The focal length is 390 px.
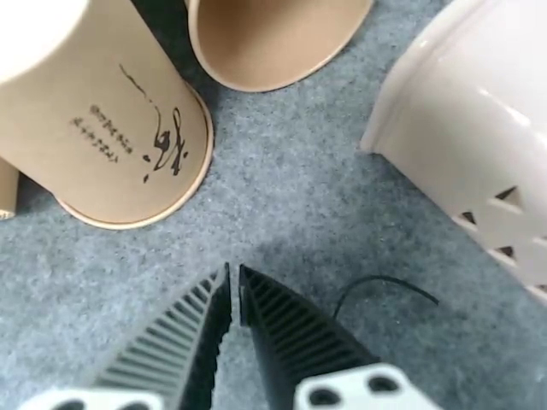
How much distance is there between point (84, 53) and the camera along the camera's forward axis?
89 mm

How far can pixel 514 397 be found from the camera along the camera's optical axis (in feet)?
0.457

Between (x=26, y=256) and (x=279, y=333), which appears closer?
(x=279, y=333)

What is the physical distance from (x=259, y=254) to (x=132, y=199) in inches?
2.13

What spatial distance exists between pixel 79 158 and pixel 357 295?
109 mm

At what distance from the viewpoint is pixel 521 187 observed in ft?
0.344

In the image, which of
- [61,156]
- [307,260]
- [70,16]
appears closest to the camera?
[70,16]

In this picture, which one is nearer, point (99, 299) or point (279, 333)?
point (279, 333)

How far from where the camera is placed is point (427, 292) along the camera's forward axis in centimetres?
15.1

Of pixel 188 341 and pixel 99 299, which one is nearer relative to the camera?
pixel 188 341

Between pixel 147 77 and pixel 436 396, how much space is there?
14.7 centimetres

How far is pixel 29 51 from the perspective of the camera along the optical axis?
8.1 cm

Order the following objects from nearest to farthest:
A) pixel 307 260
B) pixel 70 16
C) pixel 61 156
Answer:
pixel 70 16 → pixel 61 156 → pixel 307 260

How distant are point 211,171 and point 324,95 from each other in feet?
0.203

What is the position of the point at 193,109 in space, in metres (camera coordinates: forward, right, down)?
(0.153, -0.031, -0.038)

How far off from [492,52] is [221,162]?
0.108 metres

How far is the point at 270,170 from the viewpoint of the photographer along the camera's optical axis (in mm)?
168

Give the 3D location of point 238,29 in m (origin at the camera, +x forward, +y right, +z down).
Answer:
(0.173, -0.015, -0.079)

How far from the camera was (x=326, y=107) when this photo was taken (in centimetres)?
17.5

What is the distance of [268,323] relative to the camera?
99 mm

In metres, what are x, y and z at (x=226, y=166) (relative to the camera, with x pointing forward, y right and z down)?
(0.170, -0.020, -0.017)

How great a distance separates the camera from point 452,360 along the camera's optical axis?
0.144 m

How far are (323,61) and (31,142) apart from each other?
0.416 feet
